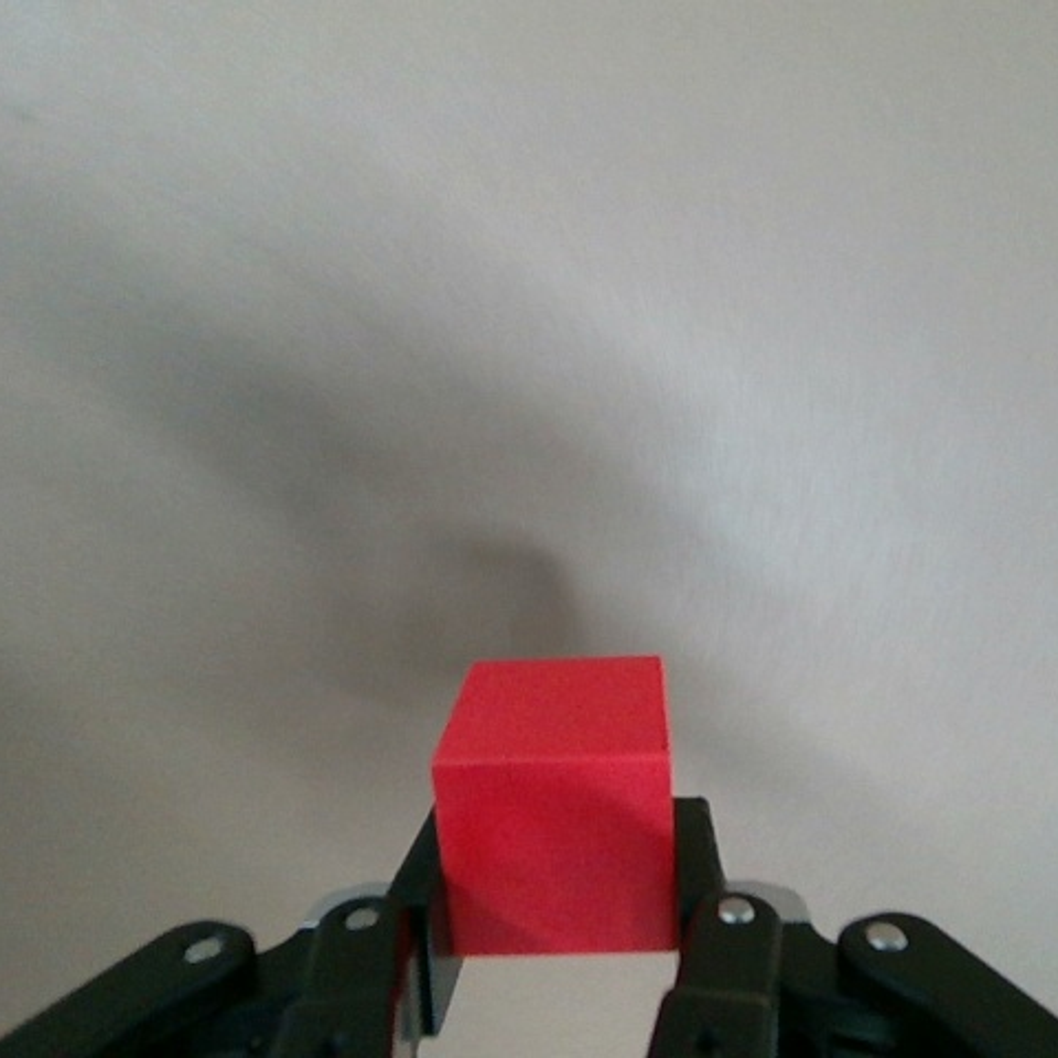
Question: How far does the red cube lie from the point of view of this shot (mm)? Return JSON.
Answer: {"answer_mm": 128}

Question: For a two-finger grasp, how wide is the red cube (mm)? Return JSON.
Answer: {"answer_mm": 36}

